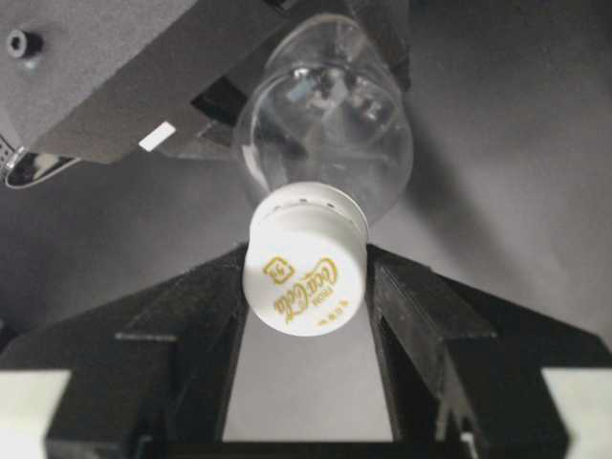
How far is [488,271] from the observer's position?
1.242 ft

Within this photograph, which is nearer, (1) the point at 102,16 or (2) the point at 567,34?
(1) the point at 102,16

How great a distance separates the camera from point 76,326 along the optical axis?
3.71 inches

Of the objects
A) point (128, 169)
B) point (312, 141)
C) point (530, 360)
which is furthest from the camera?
point (128, 169)

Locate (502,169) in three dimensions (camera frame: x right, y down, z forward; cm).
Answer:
(11.1, -3.8, 34.4)

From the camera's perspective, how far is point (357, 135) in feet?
0.697

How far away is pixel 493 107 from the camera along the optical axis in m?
0.327

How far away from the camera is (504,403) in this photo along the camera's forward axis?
78 mm

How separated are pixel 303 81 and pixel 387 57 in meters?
0.064

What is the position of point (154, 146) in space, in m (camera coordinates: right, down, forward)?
(-0.059, -0.037, 0.248)

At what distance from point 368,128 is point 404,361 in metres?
0.109

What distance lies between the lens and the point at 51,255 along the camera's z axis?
421mm

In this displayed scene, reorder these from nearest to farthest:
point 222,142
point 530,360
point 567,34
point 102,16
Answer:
point 530,360 < point 102,16 < point 222,142 < point 567,34

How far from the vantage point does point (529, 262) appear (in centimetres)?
37.1

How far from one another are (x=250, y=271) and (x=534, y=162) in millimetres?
236

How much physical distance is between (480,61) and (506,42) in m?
0.015

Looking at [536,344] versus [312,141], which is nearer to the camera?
[536,344]

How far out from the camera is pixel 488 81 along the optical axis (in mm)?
321

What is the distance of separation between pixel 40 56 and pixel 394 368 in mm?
112

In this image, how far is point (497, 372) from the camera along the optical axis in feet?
0.261

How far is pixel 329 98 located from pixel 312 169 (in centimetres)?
2.7

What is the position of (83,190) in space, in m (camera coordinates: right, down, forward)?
(-0.137, -0.030, 0.390)

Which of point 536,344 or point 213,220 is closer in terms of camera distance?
point 536,344
